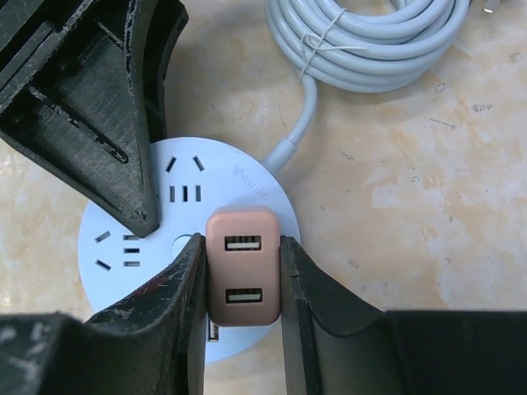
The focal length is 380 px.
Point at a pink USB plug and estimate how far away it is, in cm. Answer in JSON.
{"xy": [242, 231], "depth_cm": 12.8}
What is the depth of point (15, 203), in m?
0.235
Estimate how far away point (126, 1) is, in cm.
15.7
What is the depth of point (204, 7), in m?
0.250
